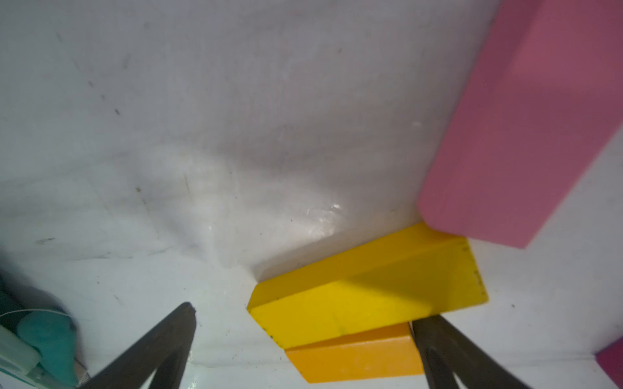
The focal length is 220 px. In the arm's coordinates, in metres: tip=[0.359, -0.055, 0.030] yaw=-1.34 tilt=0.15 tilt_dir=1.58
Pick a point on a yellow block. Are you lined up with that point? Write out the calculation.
Yellow block: pixel (407, 277)
Spot straight below the gripper: (306, 315)
Error right in the picture ≈ 0.035 m
Error up in the picture ≈ 0.029 m
Picture right, in the arm's axes = (cos(yaw), sin(yaw)) = (cos(-1.34), sin(-1.34)) = (0.229, -0.973)
Picture up, in the arm's axes = (-sin(yaw), cos(yaw)) = (0.973, 0.229)
Move = error right * picture right + error up * picture up = 0.035 * (0.229, -0.973) + 0.029 * (0.973, 0.229) = (0.036, -0.027) m
Target = tip + move = (0.359, -0.055) + (0.036, -0.027) = (0.395, -0.082) m
Length of the move = sqrt(0.036^2 + (-0.027)^2) = 0.045 m
Lined up (within 0.02 m)? 0.045 >= 0.02, so no
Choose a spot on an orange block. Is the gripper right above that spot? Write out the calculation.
Orange block: pixel (379, 353)
Spot straight below the gripper: (306, 315)
Error right in the picture ≈ 0.032 m
Error up in the picture ≈ -0.015 m
Picture right, in the arm's axes = (cos(yaw), sin(yaw)) = (cos(-1.34), sin(-1.34)) = (0.229, -0.973)
Picture up, in the arm's axes = (-sin(yaw), cos(yaw)) = (0.973, 0.229)
Move = error right * picture right + error up * picture up = 0.032 * (0.229, -0.973) + (-0.015) * (0.973, 0.229) = (-0.007, -0.035) m
Target = tip + move = (0.359, -0.055) + (-0.007, -0.035) = (0.352, -0.090) m
Length of the move = sqrt((-0.007)^2 + (-0.035)^2) = 0.036 m
Lined up (within 0.02 m)? 0.036 >= 0.02, so no
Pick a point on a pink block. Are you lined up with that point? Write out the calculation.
Pink block: pixel (537, 116)
Spot straight below the gripper: (306, 315)
Error right in the picture ≈ 0.053 m
Error up in the picture ≈ 0.079 m
Picture right, in the arm's axes = (cos(yaw), sin(yaw)) = (cos(-1.34), sin(-1.34)) = (0.229, -0.973)
Picture up, in the arm's axes = (-sin(yaw), cos(yaw)) = (0.973, 0.229)
Move = error right * picture right + error up * picture up = 0.053 * (0.229, -0.973) + 0.079 * (0.973, 0.229) = (0.089, -0.033) m
Target = tip + move = (0.359, -0.055) + (0.089, -0.033) = (0.448, -0.088) m
Length of the move = sqrt(0.089^2 + (-0.033)^2) = 0.095 m
Lined up (within 0.02 m)? 0.095 >= 0.02, so no
